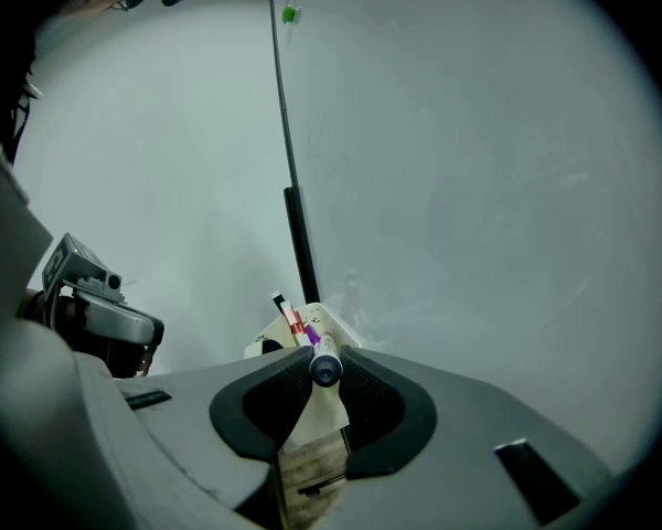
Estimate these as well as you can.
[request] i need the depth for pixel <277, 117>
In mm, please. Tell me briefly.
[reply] Maybe 383 mm.
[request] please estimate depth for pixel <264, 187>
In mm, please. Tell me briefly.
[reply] Around 381 mm.
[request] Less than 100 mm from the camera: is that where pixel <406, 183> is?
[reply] yep
